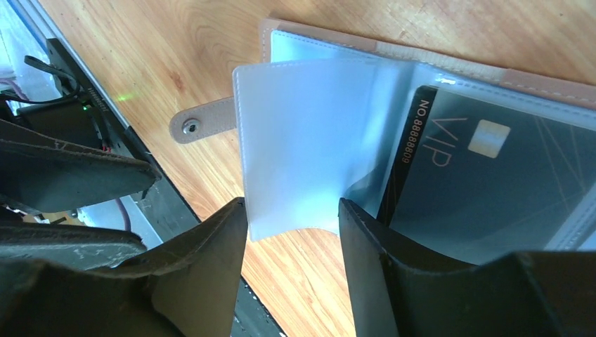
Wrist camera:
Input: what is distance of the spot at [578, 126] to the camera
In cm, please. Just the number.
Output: 8.0
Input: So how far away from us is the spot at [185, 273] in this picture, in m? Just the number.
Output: 0.066
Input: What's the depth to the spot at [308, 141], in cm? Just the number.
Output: 12.3
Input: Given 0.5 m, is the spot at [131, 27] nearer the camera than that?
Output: yes
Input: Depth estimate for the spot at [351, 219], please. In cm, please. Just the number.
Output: 11.7
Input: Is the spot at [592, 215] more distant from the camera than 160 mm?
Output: no
